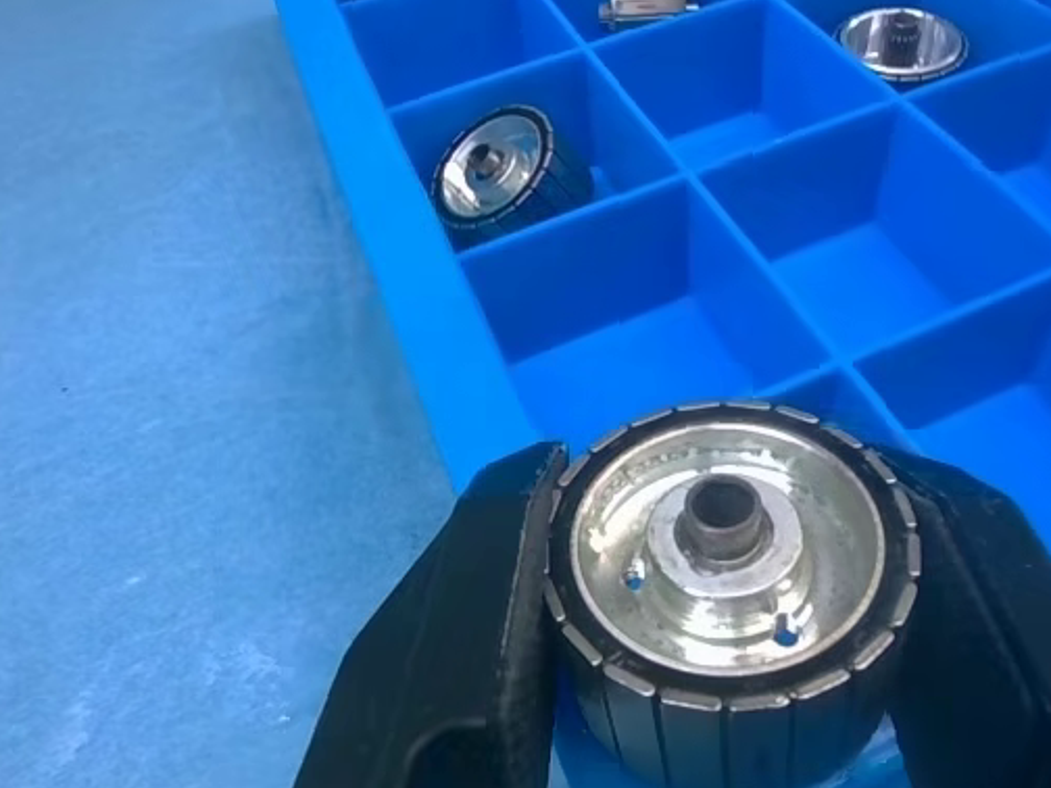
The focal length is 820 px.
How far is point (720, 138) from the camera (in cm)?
22.1
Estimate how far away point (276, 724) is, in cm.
14.5
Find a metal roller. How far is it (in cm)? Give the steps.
Pixel: (737, 547)
Endpoints: (549, 589), (907, 614)
Apparent size = √((907 - 549)² + (614 - 589)²) = 359 px
True size ≈ 3.1 cm
Depth = focal length × true size / apparent size = 820 × 3.1 / 359 = 7.1 cm
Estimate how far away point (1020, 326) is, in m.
0.15
